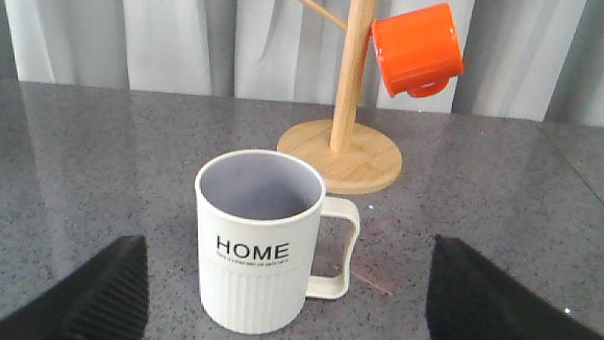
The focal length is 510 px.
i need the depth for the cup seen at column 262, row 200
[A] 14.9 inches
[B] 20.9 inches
[A]
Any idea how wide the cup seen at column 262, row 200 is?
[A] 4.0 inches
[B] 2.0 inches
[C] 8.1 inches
[A]
